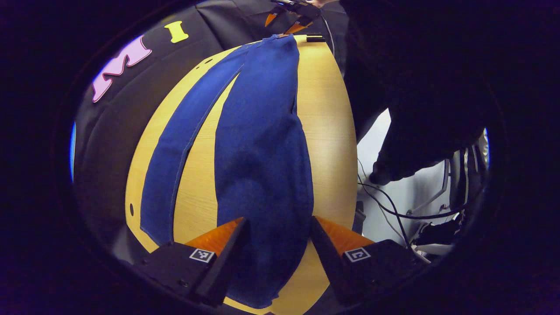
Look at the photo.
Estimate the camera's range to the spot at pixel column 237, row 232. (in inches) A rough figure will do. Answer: Around 4 inches.
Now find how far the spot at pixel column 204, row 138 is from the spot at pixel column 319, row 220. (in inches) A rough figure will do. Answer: Straight line: 9 inches.
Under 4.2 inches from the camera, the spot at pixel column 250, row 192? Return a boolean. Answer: false
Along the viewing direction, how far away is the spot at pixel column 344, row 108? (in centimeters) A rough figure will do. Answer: Roughly 17 centimeters.
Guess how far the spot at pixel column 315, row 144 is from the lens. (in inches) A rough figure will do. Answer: Close to 7 inches.
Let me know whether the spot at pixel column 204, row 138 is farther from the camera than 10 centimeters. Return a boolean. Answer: true
